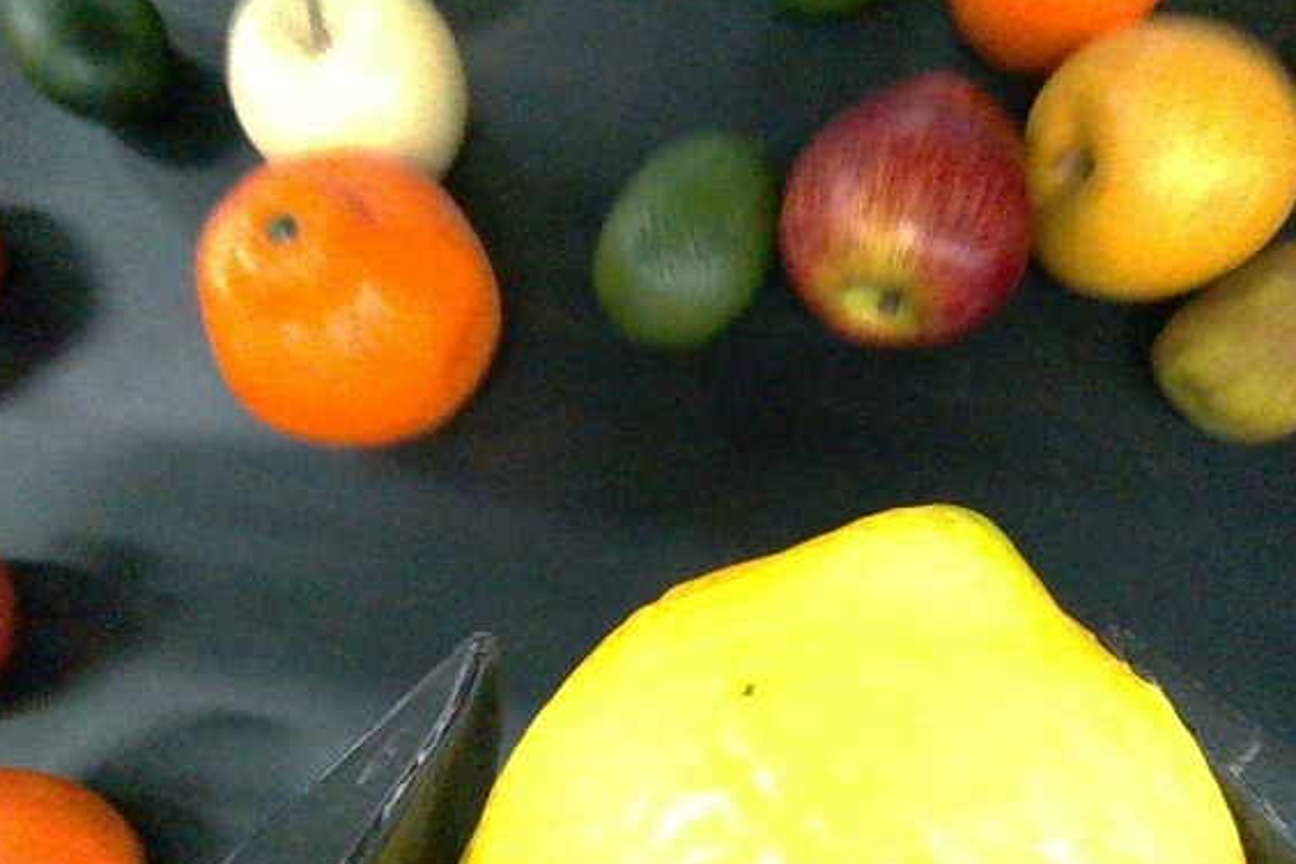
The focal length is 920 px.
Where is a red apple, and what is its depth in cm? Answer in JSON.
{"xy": [911, 207], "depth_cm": 28.1}
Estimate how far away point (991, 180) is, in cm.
28.3
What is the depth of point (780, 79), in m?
0.372
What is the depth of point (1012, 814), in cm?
6.1
